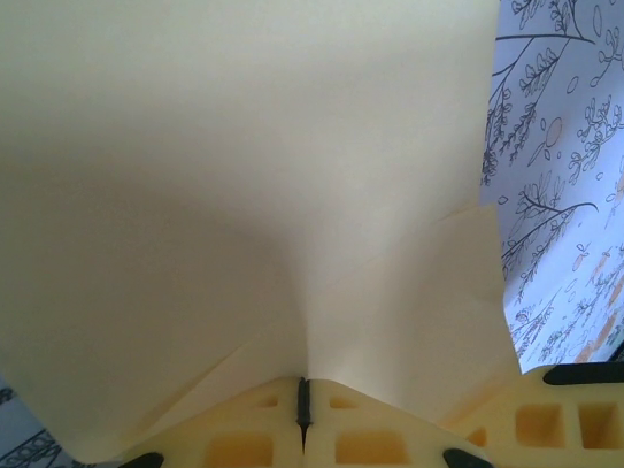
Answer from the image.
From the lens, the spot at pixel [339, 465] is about 6cm away.
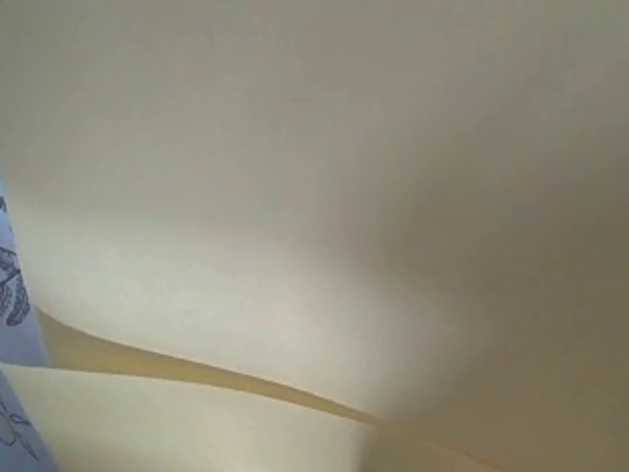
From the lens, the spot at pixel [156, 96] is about 10cm away.
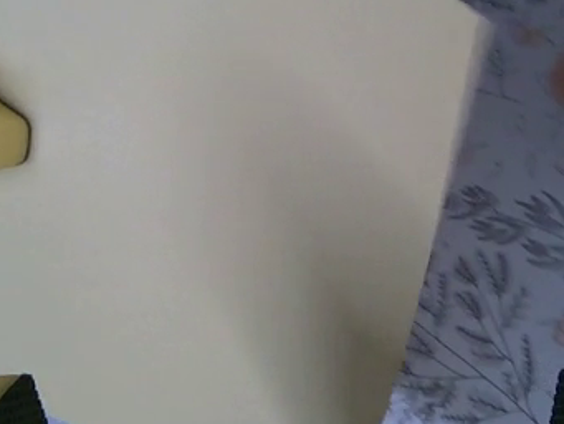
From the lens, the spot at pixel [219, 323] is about 20cm away.
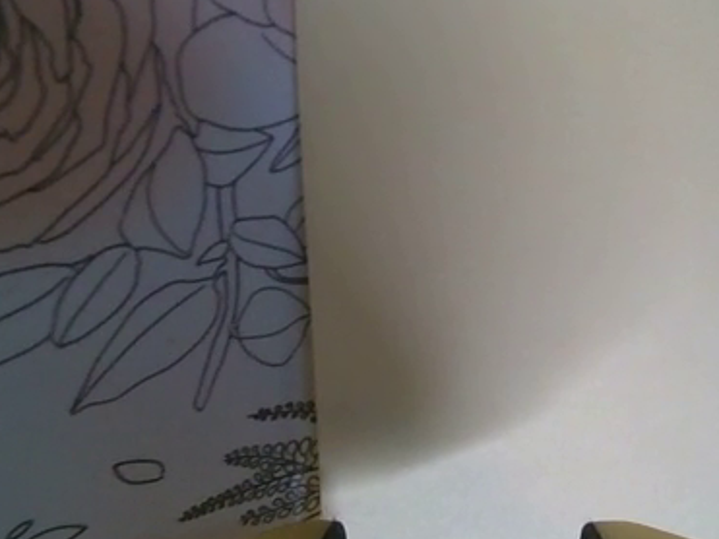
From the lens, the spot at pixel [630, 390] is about 13cm away.
